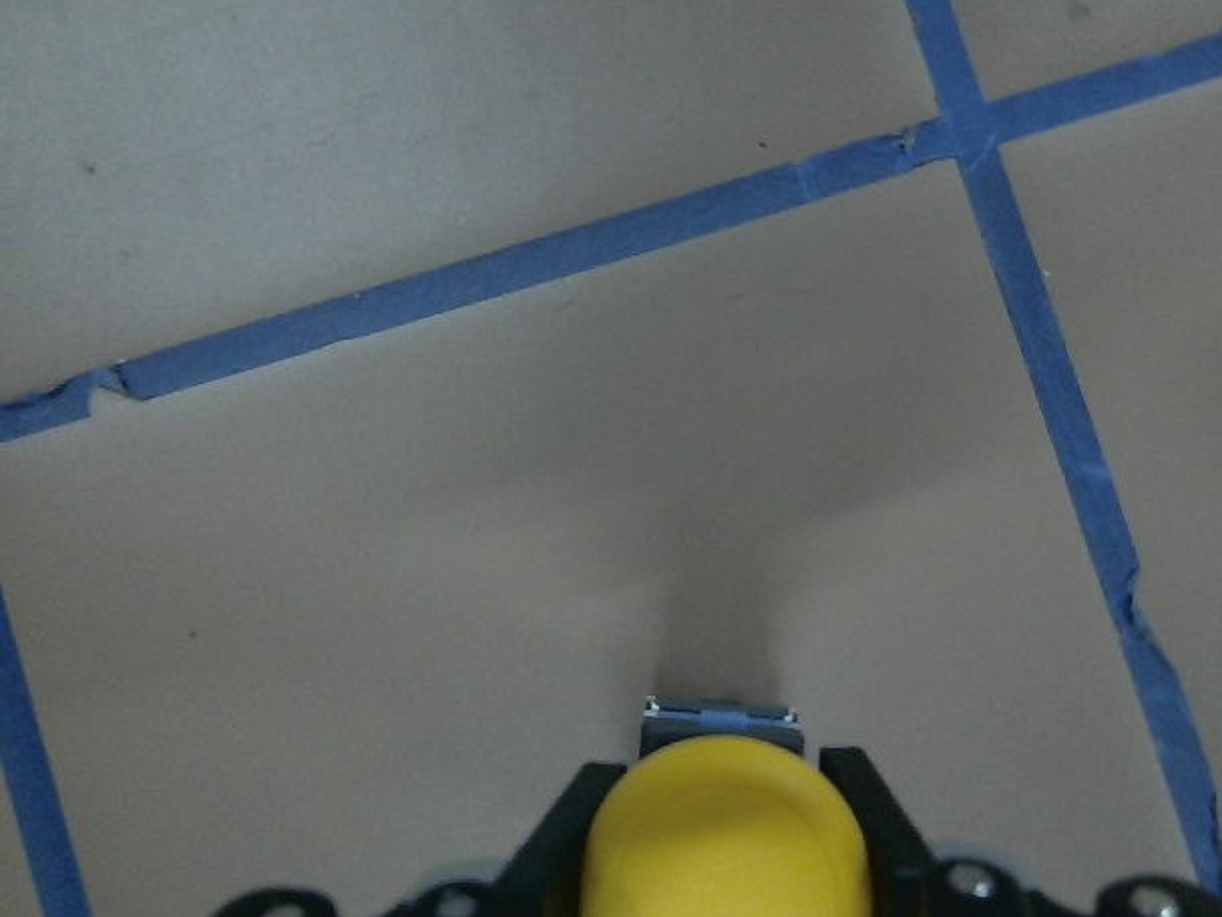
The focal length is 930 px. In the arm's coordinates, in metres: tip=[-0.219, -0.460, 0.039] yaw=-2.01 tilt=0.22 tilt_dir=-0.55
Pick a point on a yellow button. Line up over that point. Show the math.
Yellow button: at (726, 843)
Spot straight below the gripper: (716, 807)
Offset right in the picture ≈ -0.001 m
Offset up in the picture ≈ 0.002 m
Picture right, in the arm's axes = (cos(yaw), sin(yaw)) = (cos(-2.01), sin(-2.01)) = (-0.425, -0.905)
Picture up, in the arm's axes = (-sin(yaw), cos(yaw)) = (0.905, -0.425)
Move = offset right × picture right + offset up × picture up = -0.001 × (-0.425, -0.905) + 0.002 × (0.905, -0.425) = (0.002, 0.000) m
Target = tip + move = (-0.219, -0.460) + (0.002, 0.000) = (-0.217, -0.460) m
Length of the move = √(0.002² + 0.000²) = 0.002 m
Lined up already (within 0.02 m)? 0.002 < 0.02, so yes
